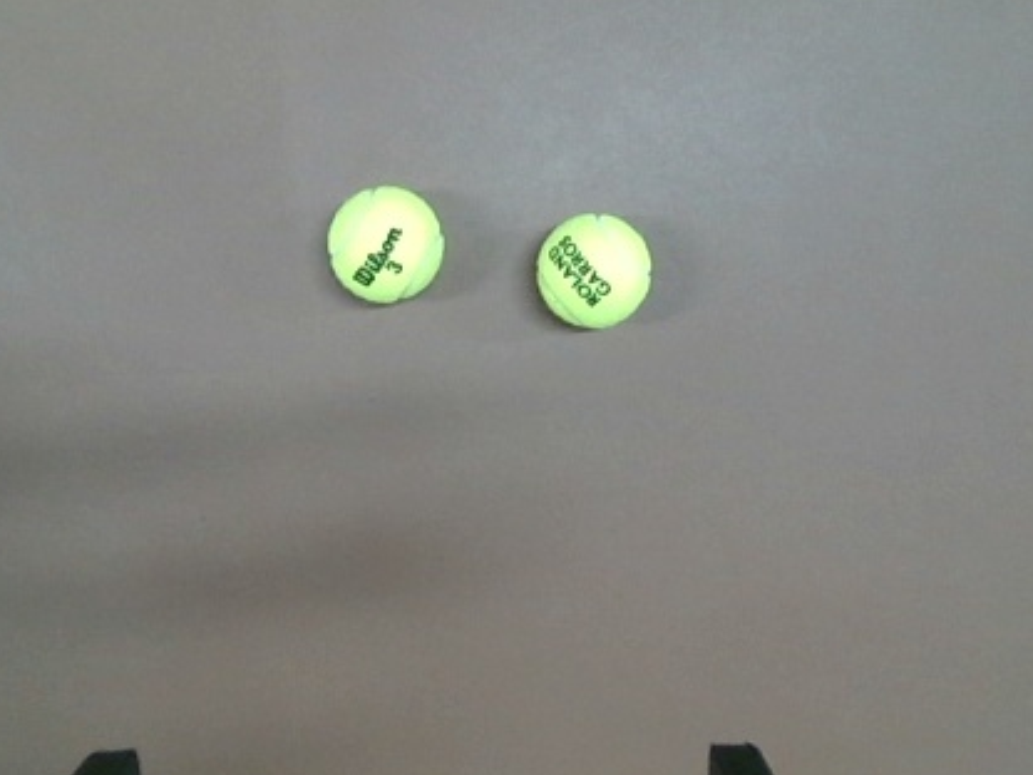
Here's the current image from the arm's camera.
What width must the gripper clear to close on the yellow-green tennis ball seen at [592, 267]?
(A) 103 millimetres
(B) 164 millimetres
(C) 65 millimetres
(C)
